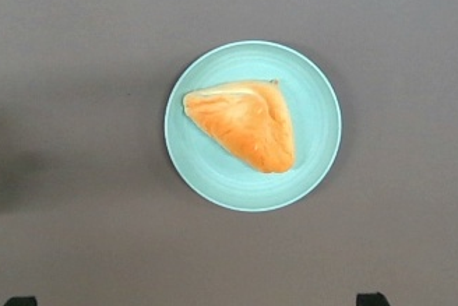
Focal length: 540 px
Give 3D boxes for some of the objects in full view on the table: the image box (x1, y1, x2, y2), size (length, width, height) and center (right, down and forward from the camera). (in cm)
light green plate: [165, 41, 342, 211]; [19.9, 19.5, 1.6]; [2.9, -3.0, 62.7] cm

